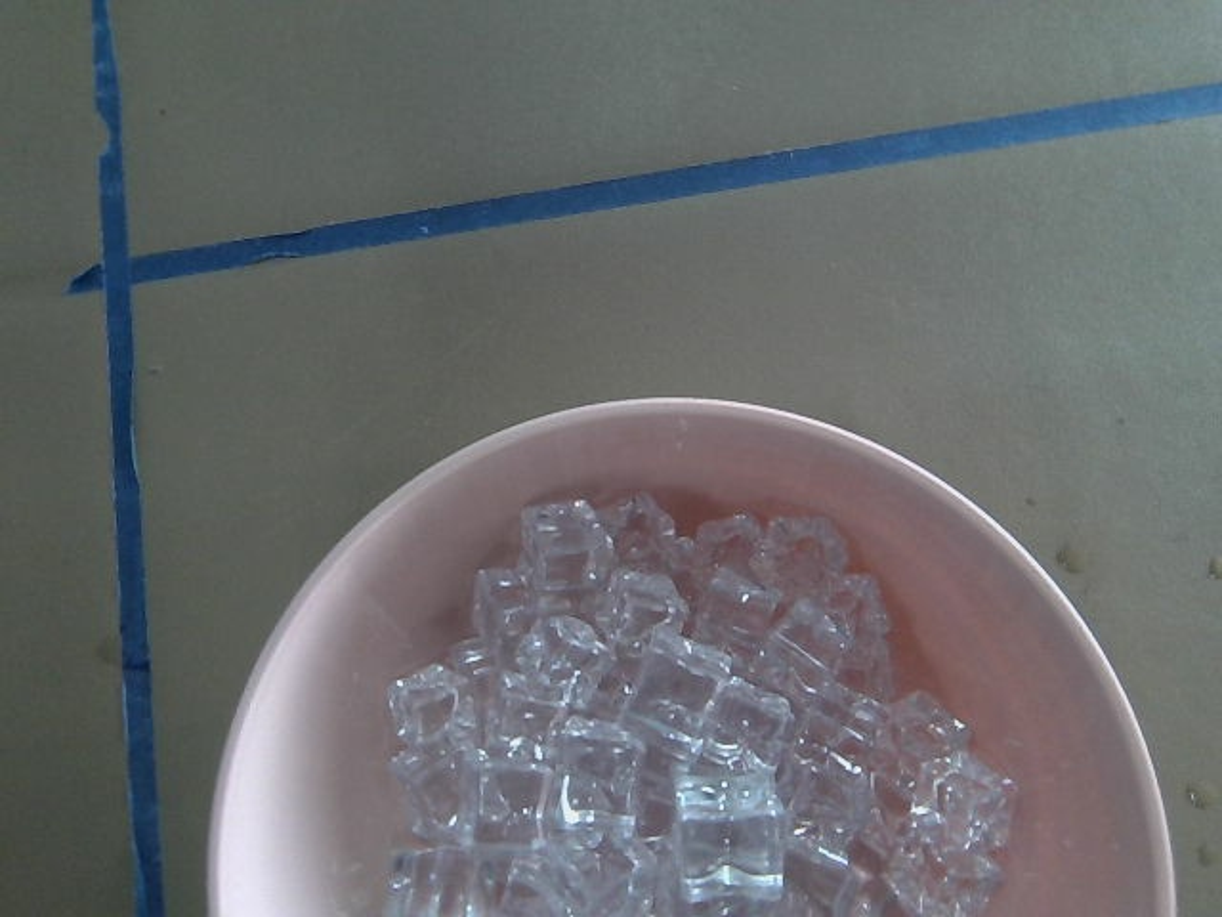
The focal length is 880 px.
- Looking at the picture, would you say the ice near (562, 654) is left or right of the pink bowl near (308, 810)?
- right
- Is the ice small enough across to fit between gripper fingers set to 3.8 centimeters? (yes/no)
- yes
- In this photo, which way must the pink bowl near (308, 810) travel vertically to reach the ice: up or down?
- up
